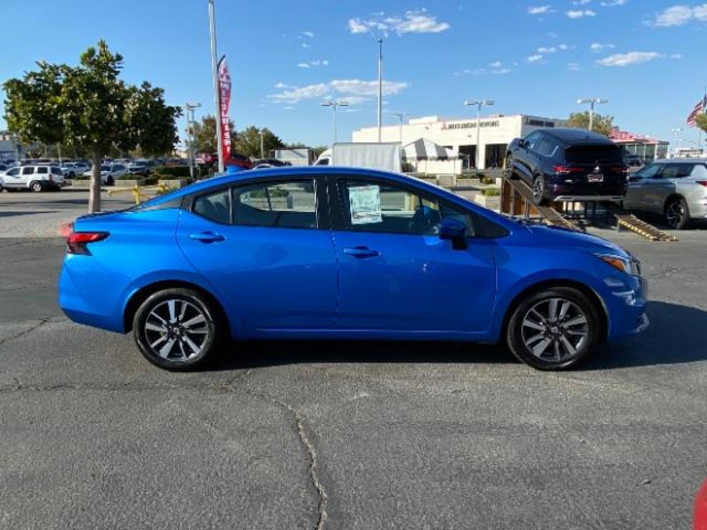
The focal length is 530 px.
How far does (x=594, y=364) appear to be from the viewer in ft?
14.3

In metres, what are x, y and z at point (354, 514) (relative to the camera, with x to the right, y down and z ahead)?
(0.01, 1.19, 2.53)

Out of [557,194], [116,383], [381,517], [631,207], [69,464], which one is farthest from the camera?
[631,207]

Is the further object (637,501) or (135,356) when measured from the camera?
(135,356)

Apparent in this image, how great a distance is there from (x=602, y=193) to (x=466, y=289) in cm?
983

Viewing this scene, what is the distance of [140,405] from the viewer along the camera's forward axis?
3686mm

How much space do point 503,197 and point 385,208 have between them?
40.8 feet

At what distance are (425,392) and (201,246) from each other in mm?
2014

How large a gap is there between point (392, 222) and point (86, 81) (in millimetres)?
12340

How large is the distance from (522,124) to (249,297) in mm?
77781

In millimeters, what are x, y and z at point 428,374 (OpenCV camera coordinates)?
(595, 866, 4172)

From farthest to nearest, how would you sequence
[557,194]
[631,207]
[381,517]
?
[631,207], [557,194], [381,517]

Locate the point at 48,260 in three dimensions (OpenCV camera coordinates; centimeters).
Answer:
(-550, -8, 952)

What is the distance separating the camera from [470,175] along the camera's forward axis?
41.7m

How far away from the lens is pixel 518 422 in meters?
3.41

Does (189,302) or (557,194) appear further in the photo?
(557,194)

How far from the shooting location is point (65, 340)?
506cm

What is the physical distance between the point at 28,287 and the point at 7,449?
4.99m

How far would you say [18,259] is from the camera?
971 cm

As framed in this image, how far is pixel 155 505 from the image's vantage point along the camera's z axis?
8.50 ft

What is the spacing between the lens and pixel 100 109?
43.5 feet

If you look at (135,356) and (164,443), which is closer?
(164,443)

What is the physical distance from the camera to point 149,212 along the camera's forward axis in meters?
4.22
